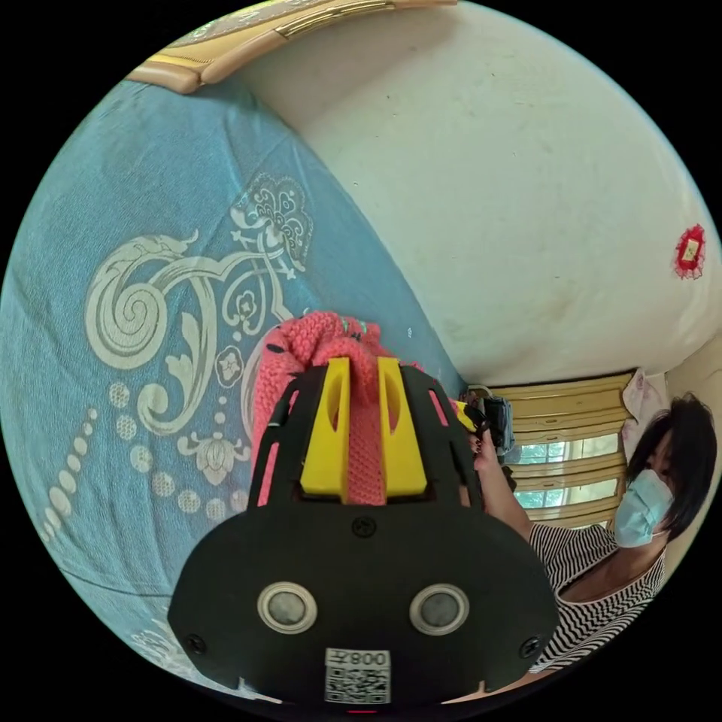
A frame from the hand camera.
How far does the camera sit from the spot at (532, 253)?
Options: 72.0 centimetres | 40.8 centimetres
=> 40.8 centimetres
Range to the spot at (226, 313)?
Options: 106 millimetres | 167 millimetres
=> 167 millimetres
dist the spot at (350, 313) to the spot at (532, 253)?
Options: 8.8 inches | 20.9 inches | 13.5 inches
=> 20.9 inches
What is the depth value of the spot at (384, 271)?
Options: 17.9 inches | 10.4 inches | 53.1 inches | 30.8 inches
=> 17.9 inches
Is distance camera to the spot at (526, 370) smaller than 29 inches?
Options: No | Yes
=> No
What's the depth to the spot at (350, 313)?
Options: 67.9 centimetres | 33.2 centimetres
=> 33.2 centimetres
